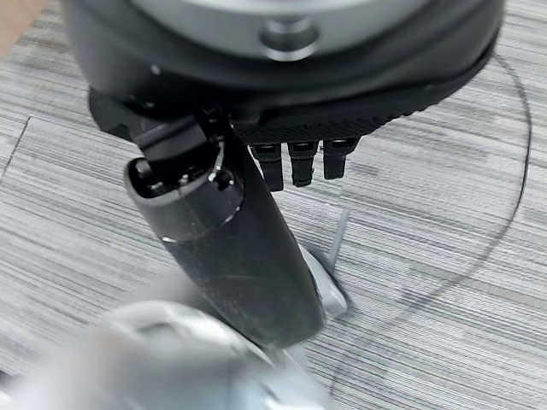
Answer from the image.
What's the as-the-crow-flies distance from the surface at (325, 181) to the surface at (513, 74) (inches)?
Estimated: 16.8 inches.
how far away is the surface at (385, 235) from the camera in this shot
[inches]
20.4 inches from the camera.
i need the depth for the surface at (298, 272)
[inches]
Somewhere near 3.8 inches.
I'm wondering how far the surface at (298, 272) is from the surface at (423, 296). [inches]
20.0 inches
How far apart are the surface at (385, 235) and the surface at (336, 298) in real space, point to point (inches)?
6.3 inches
Please report the distance between the lens and the surface at (325, 181). [inches]
21.6 inches or so.
Is the surface at (336, 298) less than 40 inches away from where the picture was taken?
Yes.
Is the distance from the camera to the surface at (114, 202) greater than the distance to the surface at (423, 296)?
Yes.
